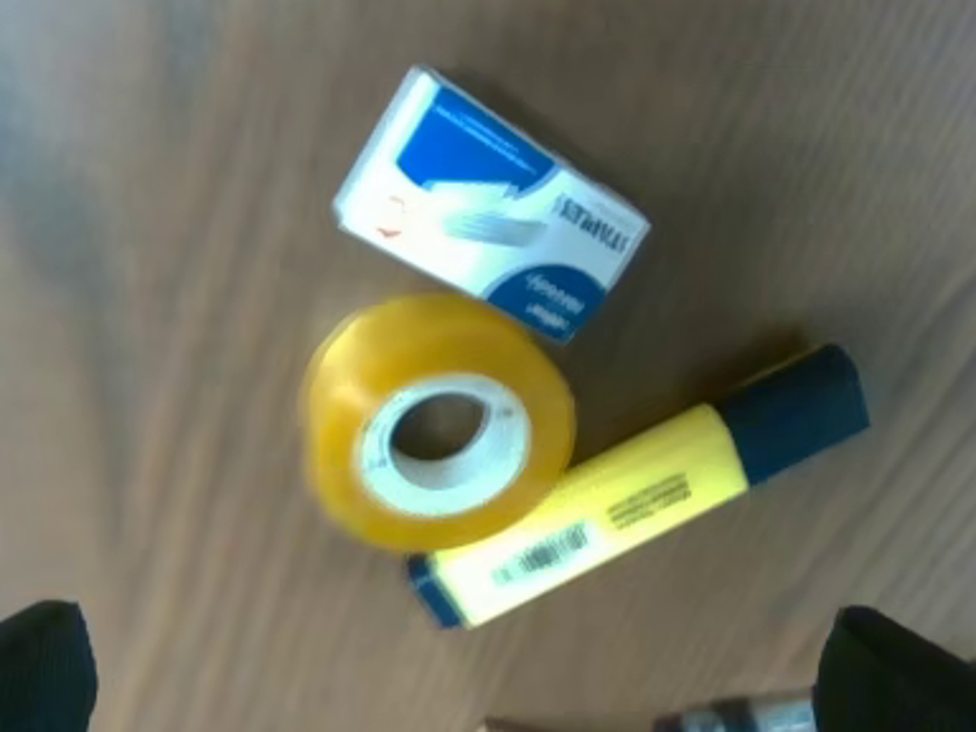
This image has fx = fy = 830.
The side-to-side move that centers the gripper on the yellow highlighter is 5.7 centimetres to the right.
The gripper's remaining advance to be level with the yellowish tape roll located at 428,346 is 7.4 centimetres.
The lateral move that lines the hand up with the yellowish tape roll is 0.3 centimetres to the left.
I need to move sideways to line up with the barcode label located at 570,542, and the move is 2.9 centimetres to the right.
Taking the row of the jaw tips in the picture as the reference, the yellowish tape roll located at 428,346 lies above it.
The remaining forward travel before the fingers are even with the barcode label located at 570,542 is 8.4 centimetres.
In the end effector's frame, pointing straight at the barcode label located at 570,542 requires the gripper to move down.
